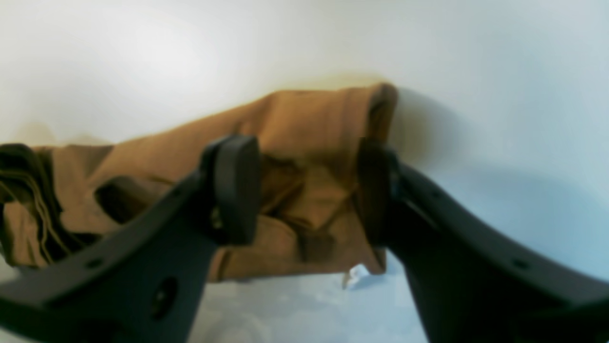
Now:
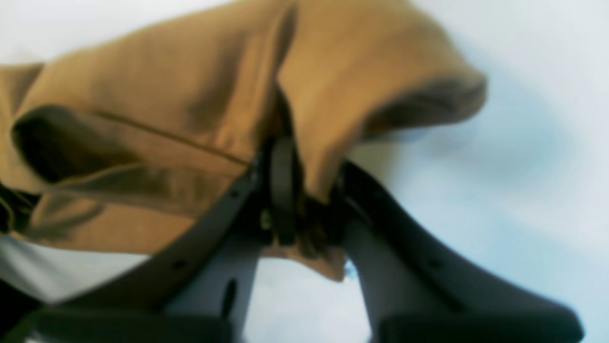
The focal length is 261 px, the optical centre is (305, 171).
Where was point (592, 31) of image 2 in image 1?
[441, 107]
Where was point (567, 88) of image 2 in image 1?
[438, 142]
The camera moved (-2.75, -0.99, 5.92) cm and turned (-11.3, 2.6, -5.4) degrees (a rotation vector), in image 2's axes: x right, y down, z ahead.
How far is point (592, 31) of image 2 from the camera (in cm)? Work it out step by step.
In image 1: (441, 107)
Lens distortion: too large to triangulate
Estimated depth ≈ 9.8 cm
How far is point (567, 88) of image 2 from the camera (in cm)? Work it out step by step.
In image 1: (438, 142)
Lens distortion: small
Without the rotation = (438, 142) rotated by (11.3, -2.6, 5.4) degrees = (433, 102)
Shift in x = 433 − 567 = -134 px
Pixels from centre = 433 − 305 = 128 px
Depth = (focal length × move right − pixels from centre × move ahead) ÷ shift = (261 × (-2.75) − 128 × 5.92) ÷ (-134) = (-717.75 − 757.76) ÷ (-134) = -1475.51 ÷ (-134) = 11.0 cm
